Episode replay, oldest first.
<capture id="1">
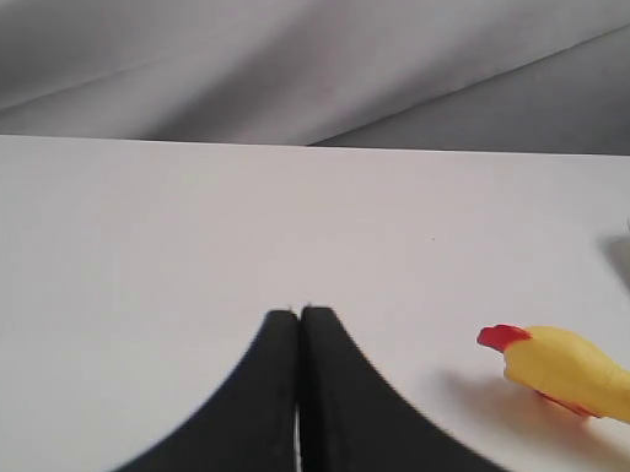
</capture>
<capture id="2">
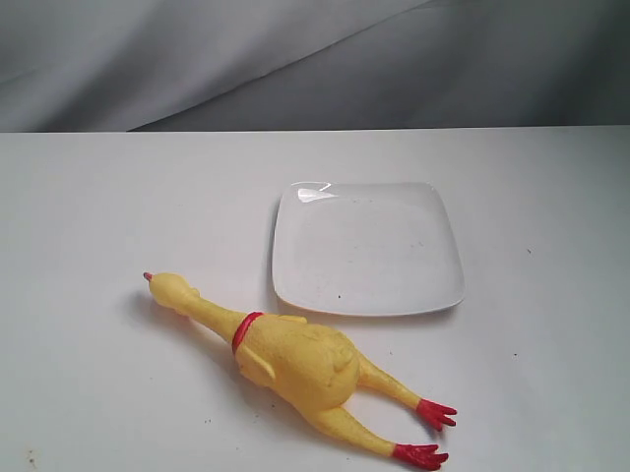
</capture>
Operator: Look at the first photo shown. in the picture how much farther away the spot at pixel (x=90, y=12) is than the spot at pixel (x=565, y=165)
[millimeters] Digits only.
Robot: 192
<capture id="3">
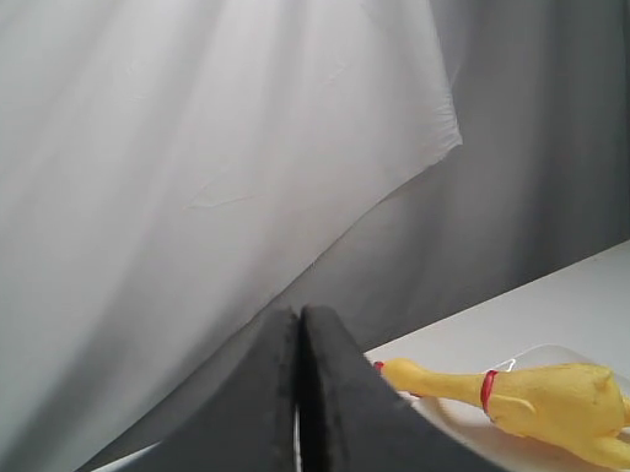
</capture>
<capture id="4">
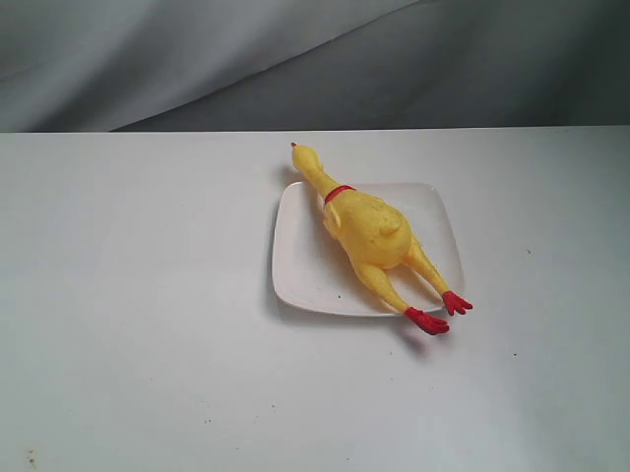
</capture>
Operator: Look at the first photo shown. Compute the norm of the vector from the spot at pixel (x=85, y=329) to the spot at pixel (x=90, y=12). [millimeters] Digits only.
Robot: 586
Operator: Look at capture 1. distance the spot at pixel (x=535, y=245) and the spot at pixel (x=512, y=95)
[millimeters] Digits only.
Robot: 426
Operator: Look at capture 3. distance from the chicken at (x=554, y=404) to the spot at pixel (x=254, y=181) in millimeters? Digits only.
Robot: 556
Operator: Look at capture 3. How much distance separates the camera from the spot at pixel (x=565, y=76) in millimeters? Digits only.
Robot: 1086
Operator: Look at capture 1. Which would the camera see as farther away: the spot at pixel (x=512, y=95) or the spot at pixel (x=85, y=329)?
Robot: spot at pixel (x=512, y=95)
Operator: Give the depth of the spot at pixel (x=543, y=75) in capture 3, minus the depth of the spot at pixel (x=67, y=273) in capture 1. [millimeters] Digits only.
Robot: 619
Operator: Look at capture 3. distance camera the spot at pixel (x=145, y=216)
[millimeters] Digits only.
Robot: 906
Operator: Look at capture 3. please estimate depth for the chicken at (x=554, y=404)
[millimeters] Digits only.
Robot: 542
